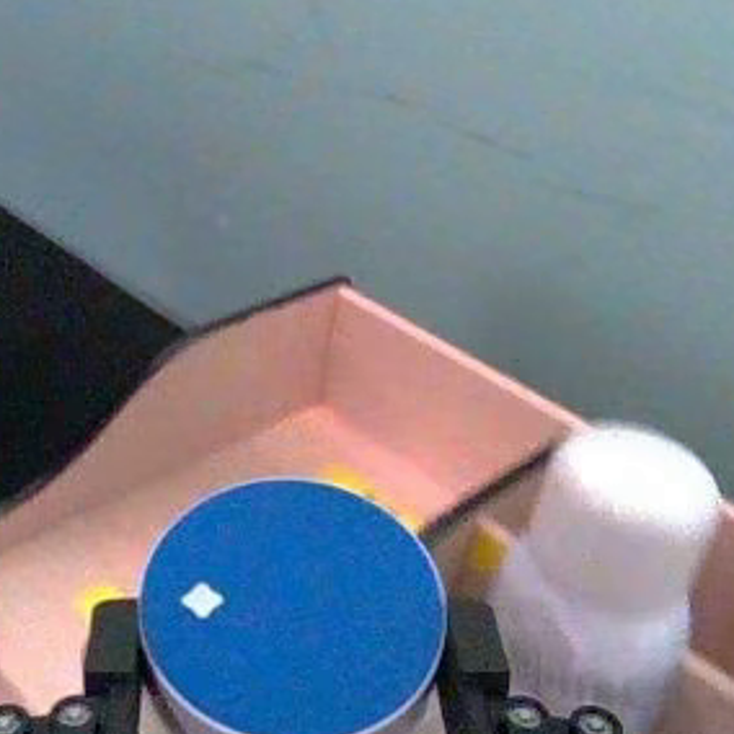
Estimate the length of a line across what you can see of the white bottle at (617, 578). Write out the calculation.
Actual size ≈ 3.8 cm
Opposite edges: (525, 535), (688, 612)
Apparent size = √((688 - 525)² + (612 - 535)²) = 180 px
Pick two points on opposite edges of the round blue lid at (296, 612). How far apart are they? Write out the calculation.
Actual size ≈ 4.5 cm
Opposite edges: (140, 612), (443, 612)
Apparent size = 443 - 140 = 303 px
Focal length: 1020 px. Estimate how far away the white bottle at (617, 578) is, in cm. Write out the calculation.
Distance = focal length × actual size / apparent size = 1020 × 3.8 / 180 = 21.5 cm
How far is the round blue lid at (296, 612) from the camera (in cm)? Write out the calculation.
Distance = focal length × actual size / apparent size = 1020 × 4.5 / 303 = 15.1 cm
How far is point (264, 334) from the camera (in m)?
0.372
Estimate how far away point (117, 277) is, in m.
0.667
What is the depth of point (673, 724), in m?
0.265
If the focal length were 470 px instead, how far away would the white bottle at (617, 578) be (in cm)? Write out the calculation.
Distance = focal length × actual size / apparent size = 470 × 3.8 / 180 = 9.9 cm
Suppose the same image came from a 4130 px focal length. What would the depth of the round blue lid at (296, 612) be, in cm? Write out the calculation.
Distance = focal length × actual size / apparent size = 4130 × 4.5 / 303 = 61.3 cm
